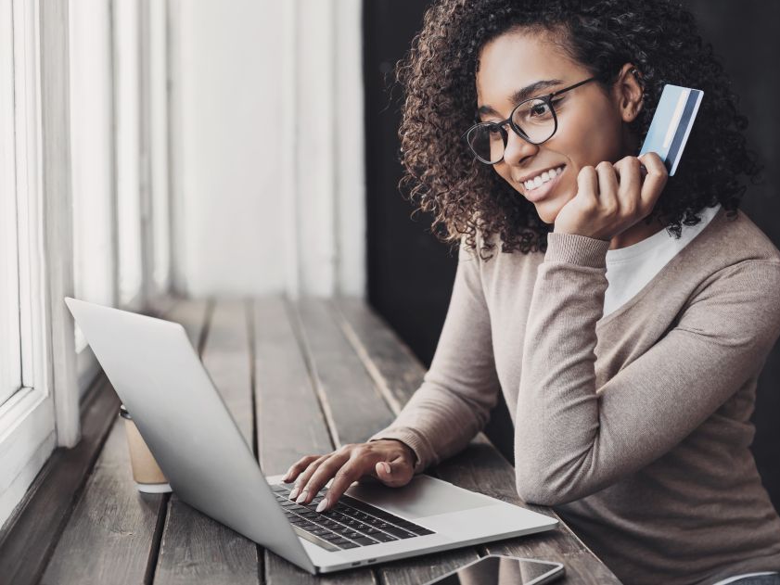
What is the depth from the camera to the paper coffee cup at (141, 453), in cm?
119.6
